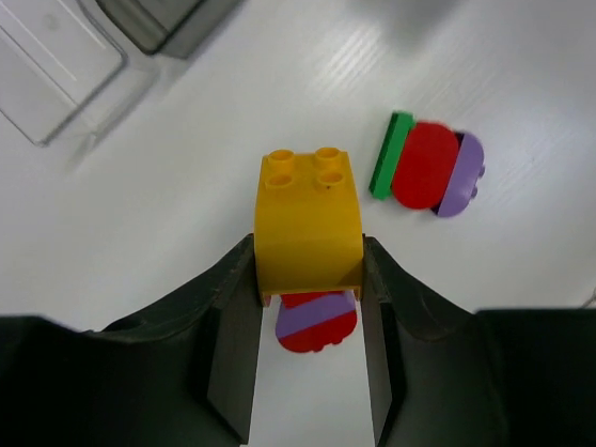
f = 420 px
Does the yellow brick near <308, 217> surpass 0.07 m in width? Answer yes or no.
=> No.
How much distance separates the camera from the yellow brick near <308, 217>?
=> 0.124 m.
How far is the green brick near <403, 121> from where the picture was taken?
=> 0.288 m.
